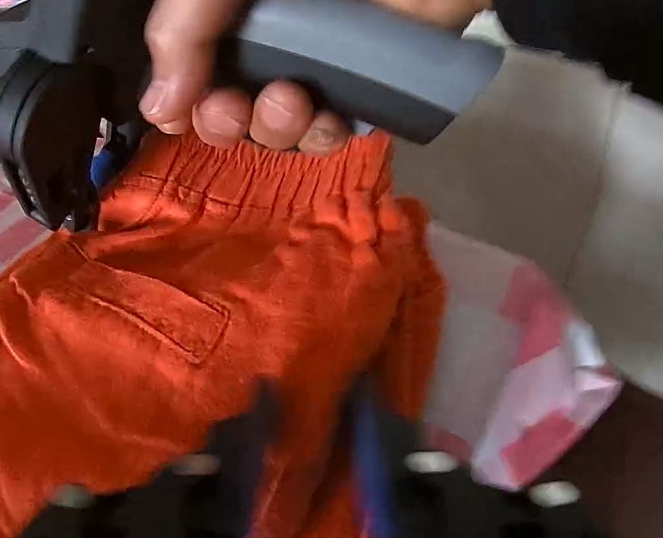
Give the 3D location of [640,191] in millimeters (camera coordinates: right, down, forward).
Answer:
(627, -165, 645)

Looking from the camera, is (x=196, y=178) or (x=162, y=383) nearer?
(x=162, y=383)

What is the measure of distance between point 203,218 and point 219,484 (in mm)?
151

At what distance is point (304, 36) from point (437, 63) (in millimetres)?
37

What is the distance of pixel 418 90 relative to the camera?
0.104 metres

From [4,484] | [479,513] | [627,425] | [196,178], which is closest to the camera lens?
[479,513]

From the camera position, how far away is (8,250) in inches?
8.83

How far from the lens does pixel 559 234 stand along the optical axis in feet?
2.738

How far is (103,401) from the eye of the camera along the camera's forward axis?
0.122 meters

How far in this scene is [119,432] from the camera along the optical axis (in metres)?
0.114

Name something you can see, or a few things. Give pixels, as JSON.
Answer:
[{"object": "bed", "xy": [536, 381]}, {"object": "orange pants", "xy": [158, 355]}]

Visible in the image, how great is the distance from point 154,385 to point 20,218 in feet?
0.792

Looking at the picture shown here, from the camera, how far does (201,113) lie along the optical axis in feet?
0.384

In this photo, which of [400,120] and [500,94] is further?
[500,94]

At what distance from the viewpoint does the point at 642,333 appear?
810 mm

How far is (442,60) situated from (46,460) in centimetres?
17.7

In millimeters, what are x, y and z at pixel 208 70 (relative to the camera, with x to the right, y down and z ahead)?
(-35, -58, 105)

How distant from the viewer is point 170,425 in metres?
0.118
